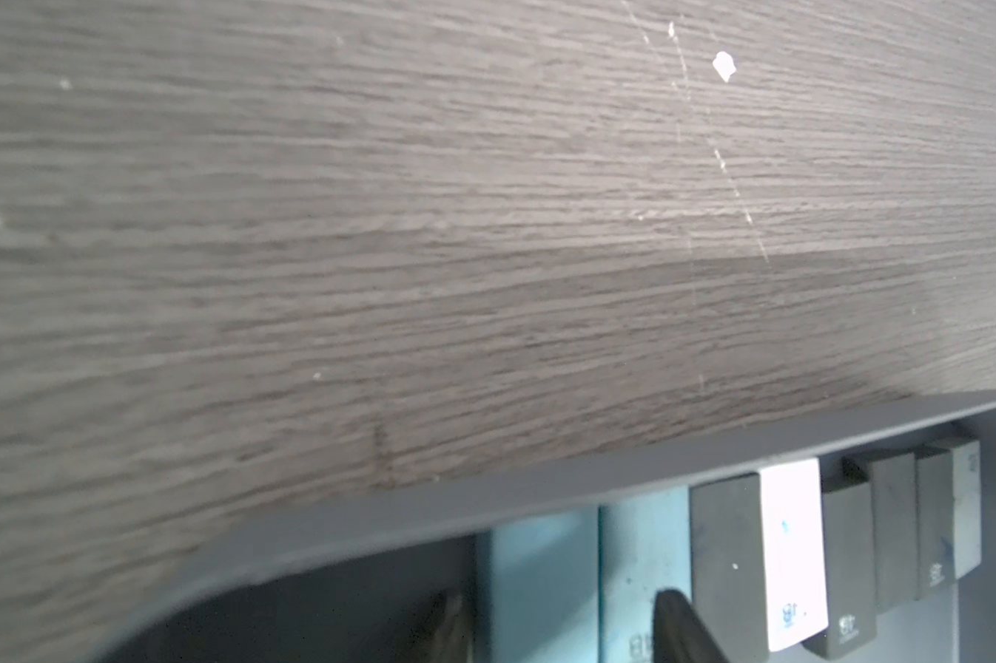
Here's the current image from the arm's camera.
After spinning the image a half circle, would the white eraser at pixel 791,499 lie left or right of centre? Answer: left
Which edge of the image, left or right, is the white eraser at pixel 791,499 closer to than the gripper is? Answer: right
